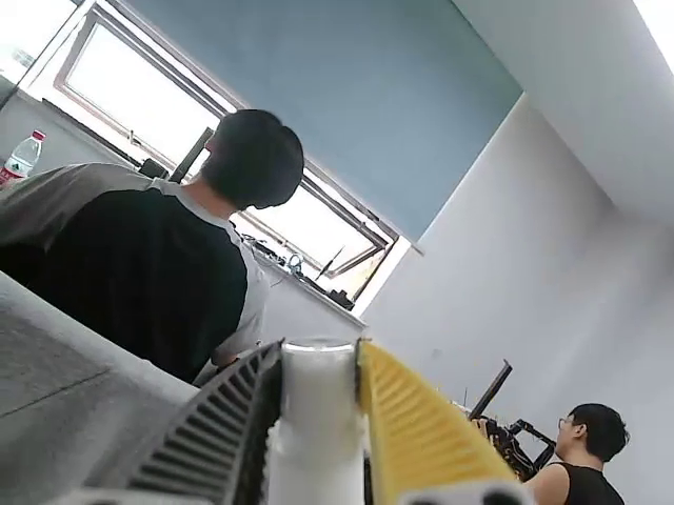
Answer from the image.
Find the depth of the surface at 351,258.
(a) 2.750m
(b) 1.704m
(a) 2.750m
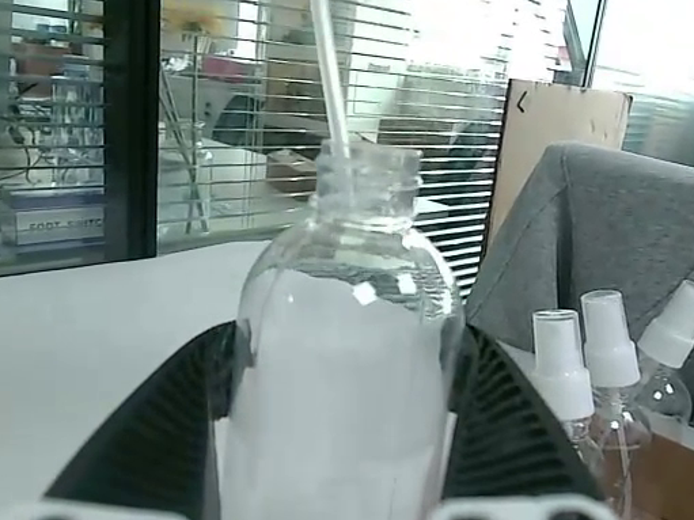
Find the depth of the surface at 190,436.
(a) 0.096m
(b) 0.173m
(a) 0.096m
